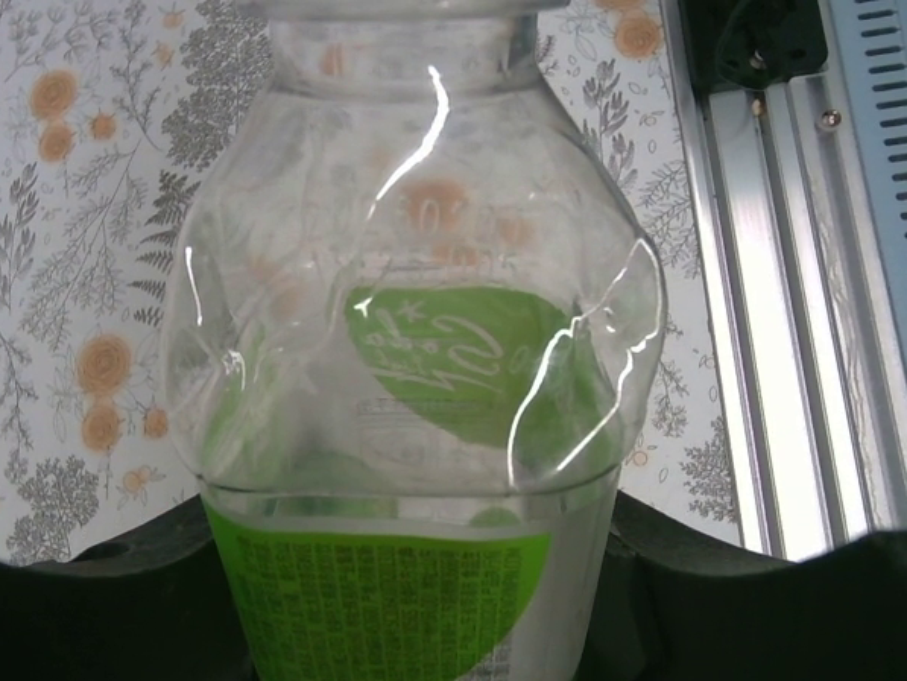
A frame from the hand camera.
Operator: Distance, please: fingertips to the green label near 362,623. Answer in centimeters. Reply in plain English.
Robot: I estimate 8.3 cm.
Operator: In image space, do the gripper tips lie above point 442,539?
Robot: Yes.
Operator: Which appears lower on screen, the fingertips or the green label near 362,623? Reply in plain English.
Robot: In the picture, the green label near 362,623 appears lower than the fingertips.
